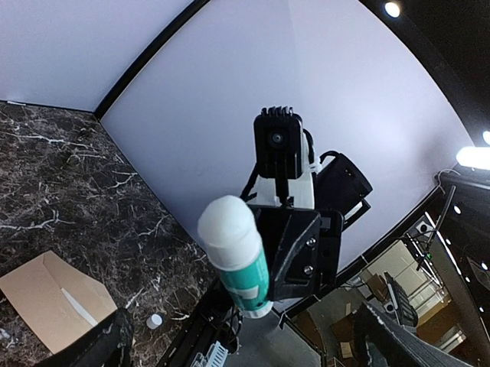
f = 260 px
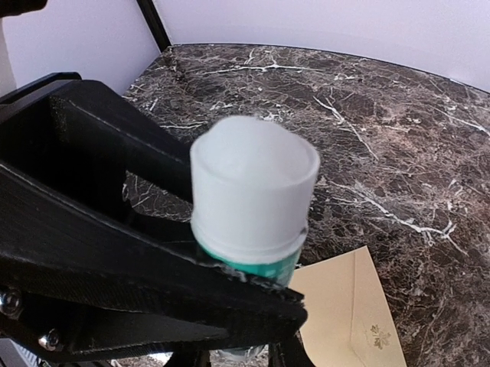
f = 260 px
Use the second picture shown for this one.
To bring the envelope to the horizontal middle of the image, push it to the left.
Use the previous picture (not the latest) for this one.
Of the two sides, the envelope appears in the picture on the left.
